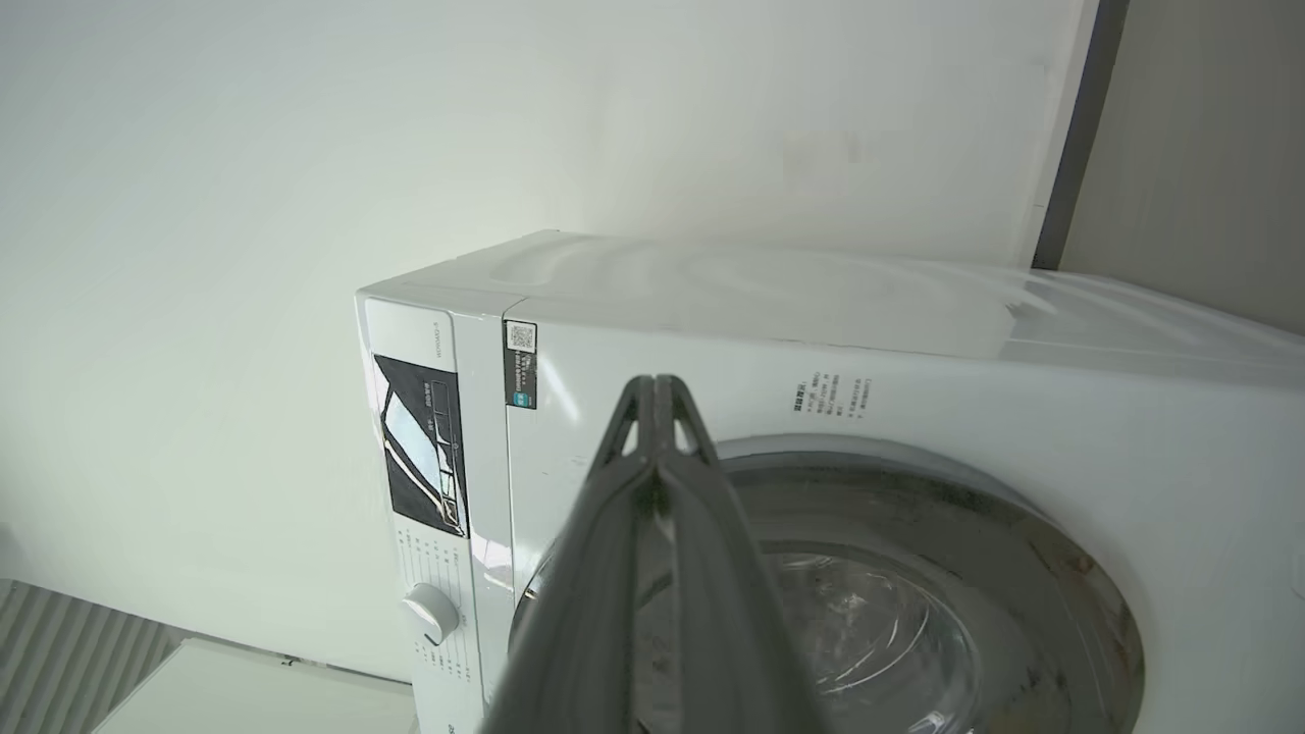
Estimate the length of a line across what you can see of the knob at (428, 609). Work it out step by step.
Physical span ~ 5.6 cm
Edge pixels: (409, 590), (451, 632)
Apparent span = sqrt((451 - 409)**2 + (632 - 590)**2) = 59 px
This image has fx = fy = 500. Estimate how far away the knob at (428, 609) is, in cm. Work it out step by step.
Distance from the camera = focal length * physical span / apparent span = 500 * 5.6 / 59 = 47.5 cm
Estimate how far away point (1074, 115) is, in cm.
75.3
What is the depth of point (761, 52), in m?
0.80
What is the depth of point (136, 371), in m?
1.22
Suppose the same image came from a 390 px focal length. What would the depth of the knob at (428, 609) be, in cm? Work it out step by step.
Distance from the camera = focal length * physical span / apparent span = 390 * 5.6 / 59 = 37.0 cm
